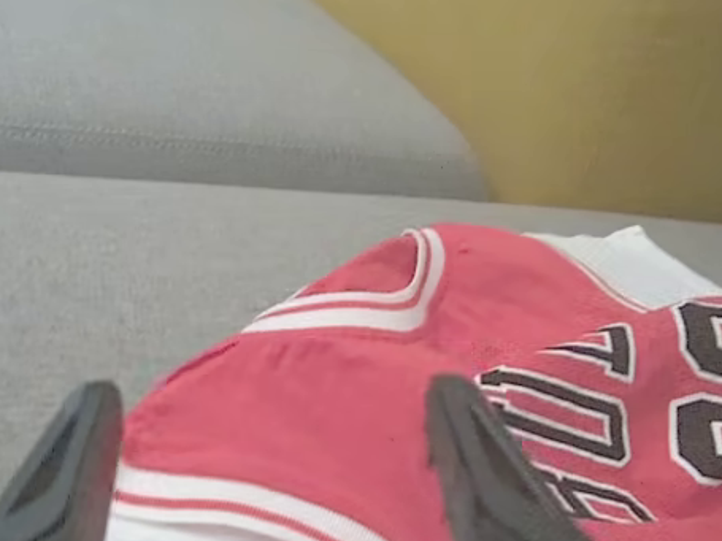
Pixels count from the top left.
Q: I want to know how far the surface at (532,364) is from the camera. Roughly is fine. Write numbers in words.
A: two hundred eighty-three millimetres
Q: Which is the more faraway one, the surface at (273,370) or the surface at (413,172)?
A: the surface at (413,172)
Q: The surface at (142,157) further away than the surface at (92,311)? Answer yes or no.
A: yes
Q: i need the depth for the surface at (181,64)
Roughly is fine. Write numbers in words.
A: six hundred sixty-three millimetres
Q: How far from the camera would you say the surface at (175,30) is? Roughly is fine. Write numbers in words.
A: seven hundred eighteen millimetres
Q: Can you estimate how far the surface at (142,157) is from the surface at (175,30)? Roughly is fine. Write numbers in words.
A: one hundred eighty-nine millimetres
